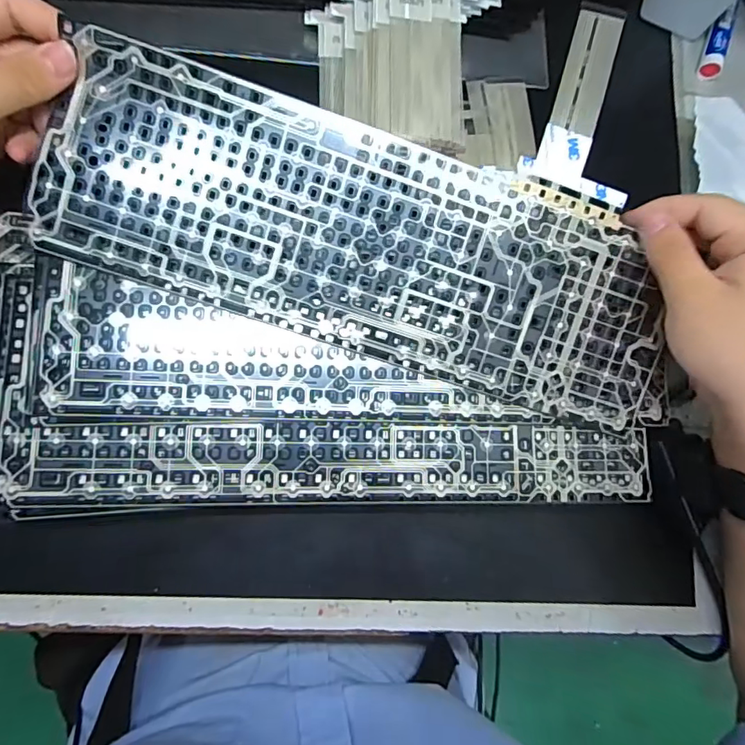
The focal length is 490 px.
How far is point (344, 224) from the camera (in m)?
0.28
